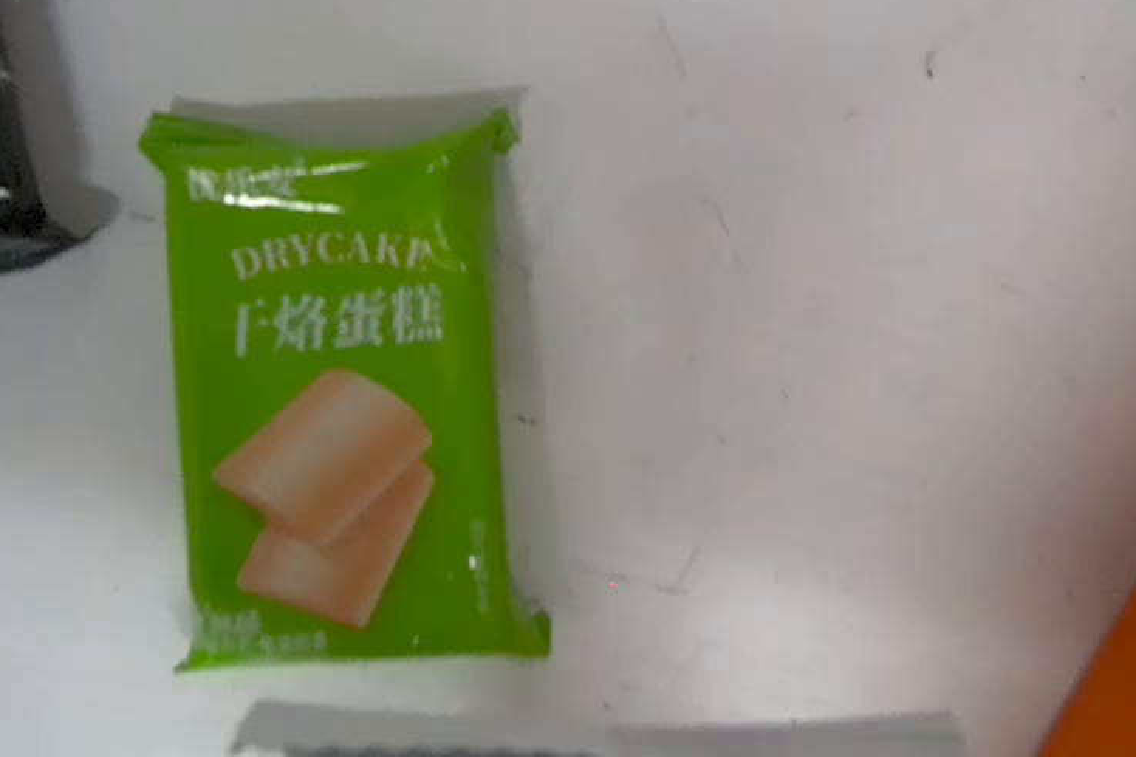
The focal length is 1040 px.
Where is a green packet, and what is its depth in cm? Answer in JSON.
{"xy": [325, 248], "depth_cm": 14.3}
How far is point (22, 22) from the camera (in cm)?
15.4
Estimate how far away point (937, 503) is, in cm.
15.9
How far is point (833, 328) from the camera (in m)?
0.157
